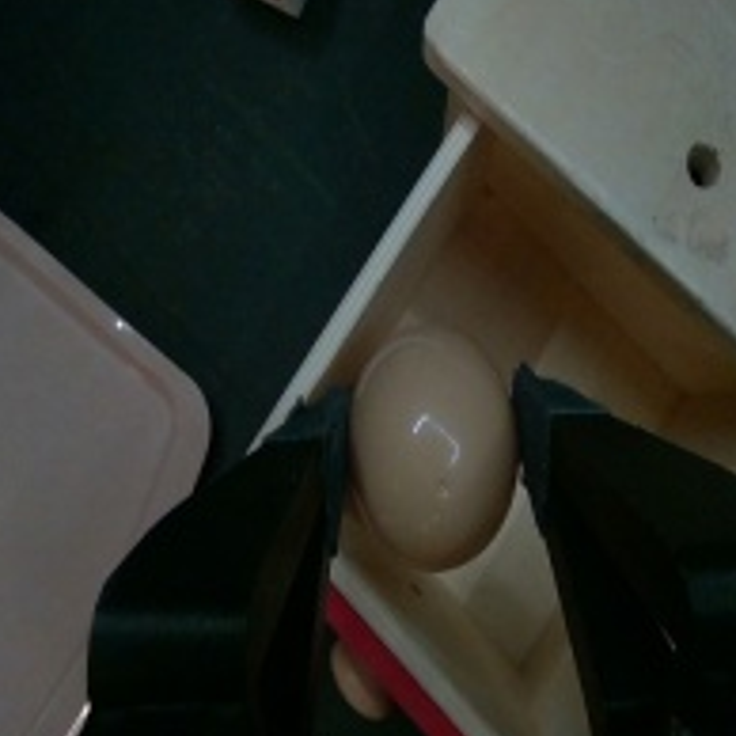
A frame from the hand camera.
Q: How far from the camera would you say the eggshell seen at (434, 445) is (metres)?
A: approx. 0.113 metres
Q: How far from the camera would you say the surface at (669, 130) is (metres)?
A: approx. 0.141 metres
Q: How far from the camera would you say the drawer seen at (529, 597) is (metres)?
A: approx. 0.227 metres
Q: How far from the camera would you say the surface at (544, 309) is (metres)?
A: approx. 0.238 metres
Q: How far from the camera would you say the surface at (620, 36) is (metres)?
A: approx. 0.144 metres
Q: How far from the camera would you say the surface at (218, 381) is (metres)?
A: approx. 0.250 metres
